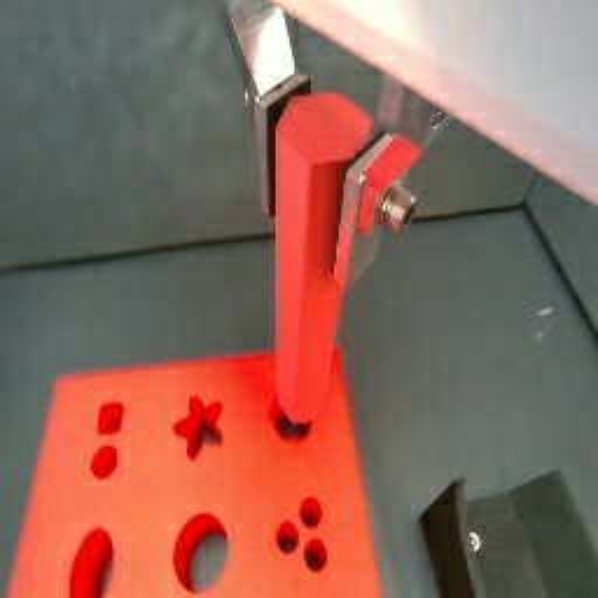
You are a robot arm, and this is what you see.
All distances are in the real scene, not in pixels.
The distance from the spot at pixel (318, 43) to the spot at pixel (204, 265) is 9 inches.
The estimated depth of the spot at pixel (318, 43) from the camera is 16 inches.
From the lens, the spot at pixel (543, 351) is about 15 inches away.
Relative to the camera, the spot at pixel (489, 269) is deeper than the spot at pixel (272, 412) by 5 inches.
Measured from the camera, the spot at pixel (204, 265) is 16 inches away.
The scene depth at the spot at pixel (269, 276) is 16 inches.
